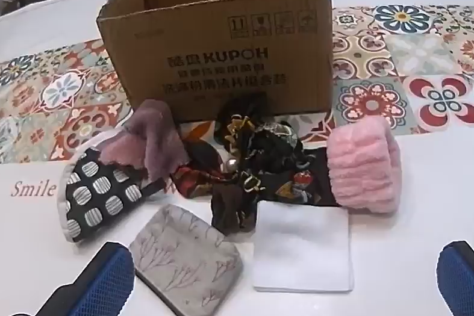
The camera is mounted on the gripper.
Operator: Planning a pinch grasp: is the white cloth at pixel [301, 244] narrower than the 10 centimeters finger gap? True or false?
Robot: true
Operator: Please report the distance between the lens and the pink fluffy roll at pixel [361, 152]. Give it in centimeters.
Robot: Maybe 30.3 centimeters.
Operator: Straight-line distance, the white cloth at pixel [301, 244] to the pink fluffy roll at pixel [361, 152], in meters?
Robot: Best guess: 0.095 meters.
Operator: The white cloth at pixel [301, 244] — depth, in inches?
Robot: The white cloth at pixel [301, 244] sits about 12.3 inches away.
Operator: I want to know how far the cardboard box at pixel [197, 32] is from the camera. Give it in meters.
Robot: 0.342 meters, roughly.
